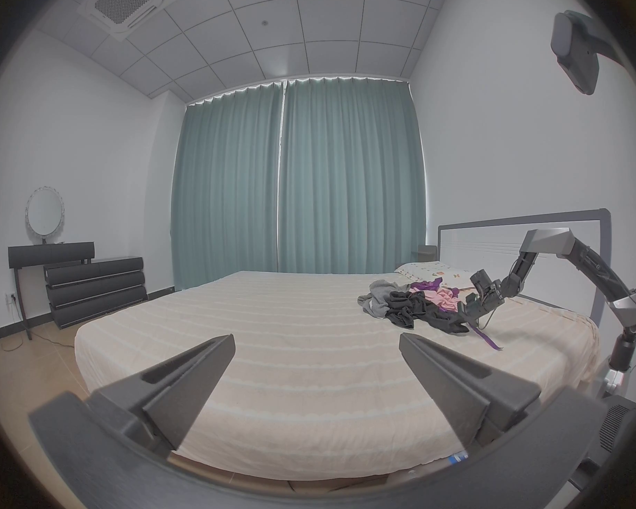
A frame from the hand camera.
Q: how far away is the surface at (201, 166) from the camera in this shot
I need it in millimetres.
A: 1996 millimetres
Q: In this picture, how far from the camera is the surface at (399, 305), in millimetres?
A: 675 millimetres
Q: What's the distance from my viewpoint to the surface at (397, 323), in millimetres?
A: 604 millimetres
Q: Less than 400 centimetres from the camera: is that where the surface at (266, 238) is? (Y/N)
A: Y
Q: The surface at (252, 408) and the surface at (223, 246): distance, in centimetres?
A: 213 centimetres
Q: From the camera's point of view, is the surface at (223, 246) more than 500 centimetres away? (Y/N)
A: N
